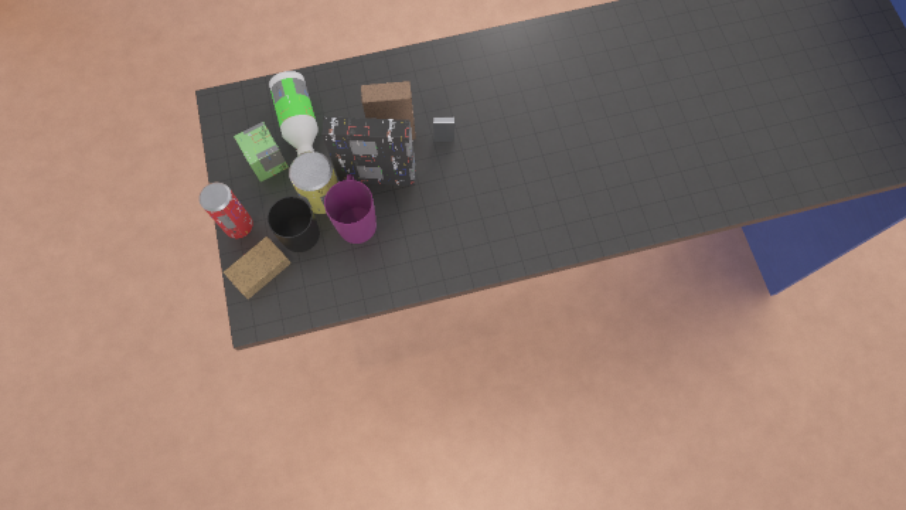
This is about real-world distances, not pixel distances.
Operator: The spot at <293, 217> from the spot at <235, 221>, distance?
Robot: 11.1 cm
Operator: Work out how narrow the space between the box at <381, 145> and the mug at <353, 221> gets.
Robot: 1.6 cm
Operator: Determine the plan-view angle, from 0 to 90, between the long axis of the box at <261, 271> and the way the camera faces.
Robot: 46 degrees
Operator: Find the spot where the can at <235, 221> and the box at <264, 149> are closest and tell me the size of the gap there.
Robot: 6.7 cm
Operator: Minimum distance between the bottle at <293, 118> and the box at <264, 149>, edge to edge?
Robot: 1.8 cm
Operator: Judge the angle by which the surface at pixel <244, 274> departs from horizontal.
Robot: 0 degrees
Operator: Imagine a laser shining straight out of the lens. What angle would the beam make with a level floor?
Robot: 71 degrees
